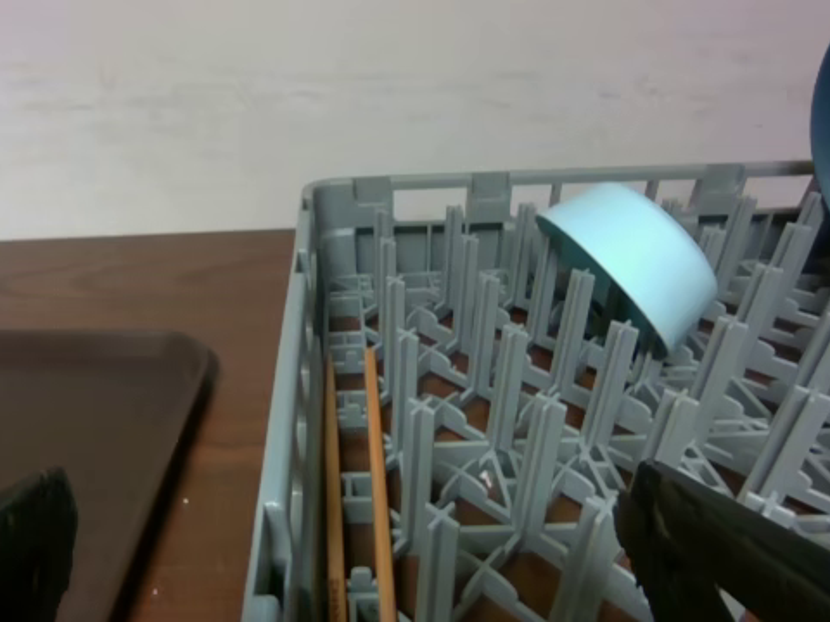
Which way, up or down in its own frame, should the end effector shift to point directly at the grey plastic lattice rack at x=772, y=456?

It's down.

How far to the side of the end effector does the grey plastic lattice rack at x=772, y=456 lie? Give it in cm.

I'd say 18.9 cm to the right.

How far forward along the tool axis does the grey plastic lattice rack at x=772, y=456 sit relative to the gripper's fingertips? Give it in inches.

4.9 in from the fingertips.

